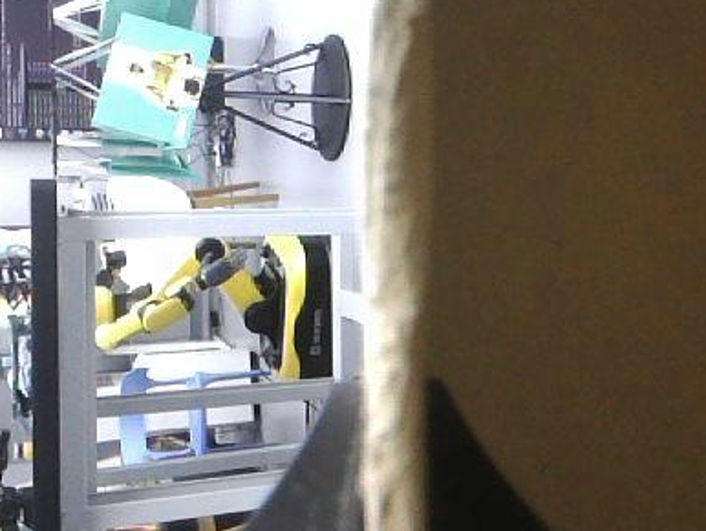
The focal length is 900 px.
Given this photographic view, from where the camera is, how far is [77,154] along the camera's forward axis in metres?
3.349

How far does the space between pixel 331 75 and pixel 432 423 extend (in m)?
3.295

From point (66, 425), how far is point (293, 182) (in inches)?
85.99

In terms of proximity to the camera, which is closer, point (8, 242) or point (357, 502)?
point (357, 502)

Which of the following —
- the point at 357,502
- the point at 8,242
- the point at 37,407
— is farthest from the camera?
the point at 8,242

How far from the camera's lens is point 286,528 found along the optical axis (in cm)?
8.3

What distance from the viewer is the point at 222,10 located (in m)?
4.833

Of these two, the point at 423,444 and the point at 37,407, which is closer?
the point at 423,444

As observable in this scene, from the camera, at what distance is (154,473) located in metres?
2.232

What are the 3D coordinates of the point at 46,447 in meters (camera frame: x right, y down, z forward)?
(-0.564, 0.334, 1.725)

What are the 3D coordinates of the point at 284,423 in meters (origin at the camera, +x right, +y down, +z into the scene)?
(-0.329, 0.763, 4.447)

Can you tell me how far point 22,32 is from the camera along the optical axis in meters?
4.955

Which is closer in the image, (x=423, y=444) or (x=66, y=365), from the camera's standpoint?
(x=423, y=444)

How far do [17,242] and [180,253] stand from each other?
83.2cm

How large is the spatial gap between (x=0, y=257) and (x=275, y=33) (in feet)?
5.632

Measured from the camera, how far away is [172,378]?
12.502 ft

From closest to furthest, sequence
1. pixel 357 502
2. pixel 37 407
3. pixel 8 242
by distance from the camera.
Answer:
pixel 357 502
pixel 37 407
pixel 8 242

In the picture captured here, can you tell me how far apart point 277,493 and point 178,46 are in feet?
10.778

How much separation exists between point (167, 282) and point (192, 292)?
121 millimetres

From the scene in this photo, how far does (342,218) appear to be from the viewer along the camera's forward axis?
2.025 m

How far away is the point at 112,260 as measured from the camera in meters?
3.510

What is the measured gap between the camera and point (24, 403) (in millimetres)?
1916

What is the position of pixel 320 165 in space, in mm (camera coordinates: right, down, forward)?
(-125, -389, 3503)
